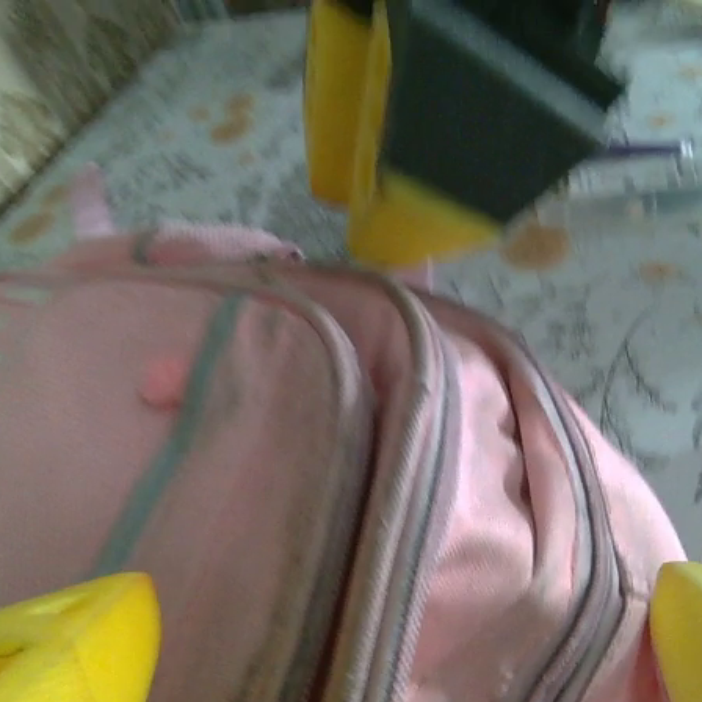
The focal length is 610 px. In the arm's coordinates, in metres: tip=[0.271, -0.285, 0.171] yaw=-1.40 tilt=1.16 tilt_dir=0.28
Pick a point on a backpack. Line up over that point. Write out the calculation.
Backpack: pixel (395, 544)
Spot straight below the gripper: (469, 693)
Offset right in the image ≈ -0.005 m
Offset up in the image ≈ 0.017 m
Image right, in the arm's axes = (cos(yaw), sin(yaw)) = (cos(-1.40), sin(-1.40)) = (0.170, -0.985)
Image up, in the arm's axes = (-sin(yaw), cos(yaw)) = (0.985, 0.170)
Move = offset right × image right + offset up × image up = -0.005 × (0.170, -0.985) + 0.017 × (0.985, 0.170) = (0.016, 0.008) m
New position = tip + move = (0.271, -0.285) + (0.016, 0.008) = (0.287, -0.277) m
Length of the move = √(0.016² + 0.008²) = 0.018 m
Lined up already (within 0.02 m)? 0.018 < 0.02, so yes
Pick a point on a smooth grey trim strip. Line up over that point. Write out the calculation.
Smooth grey trim strip: pixel (159, 474)
Spot straight below the gripper: (469, 693)
Offset right in the image ≈ -0.071 m
Offset up in the image ≈ 0.048 m
Image right, in the arm's axes = (cos(yaw), sin(yaw)) = (cos(-1.40), sin(-1.40)) = (0.170, -0.985)
Image up, in the arm's axes = (-sin(yaw), cos(yaw)) = (0.985, 0.170)
Move = offset right × image right + offset up × image up = -0.071 × (0.170, -0.985) + 0.048 × (0.985, 0.170) = (0.035, 0.078) m
New position = tip + move = (0.271, -0.285) + (0.035, 0.078) = (0.306, -0.207) m
Length of the move = √(0.035² + 0.078²) = 0.085 m
Lined up already (within 0.02 m)? 0.085 ≥ 0.02, so no
